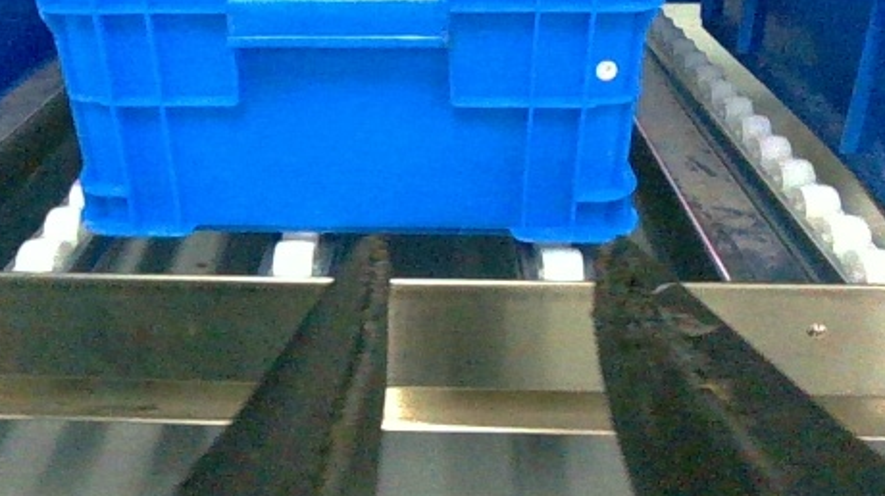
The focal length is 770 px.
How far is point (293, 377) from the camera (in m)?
0.076
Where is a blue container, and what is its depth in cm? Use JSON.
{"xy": [366, 41], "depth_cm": 35.7}
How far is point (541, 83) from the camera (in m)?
0.380
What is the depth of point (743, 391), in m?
0.070
